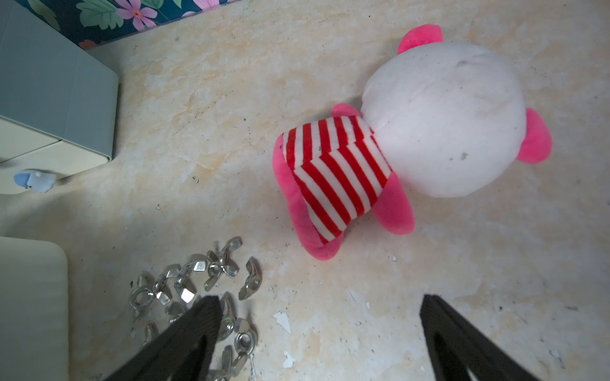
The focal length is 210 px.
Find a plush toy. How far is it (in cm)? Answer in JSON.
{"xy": [443, 127], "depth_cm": 13.3}
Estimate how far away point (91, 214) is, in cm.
27.2
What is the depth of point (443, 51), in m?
0.145
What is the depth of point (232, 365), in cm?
18.1
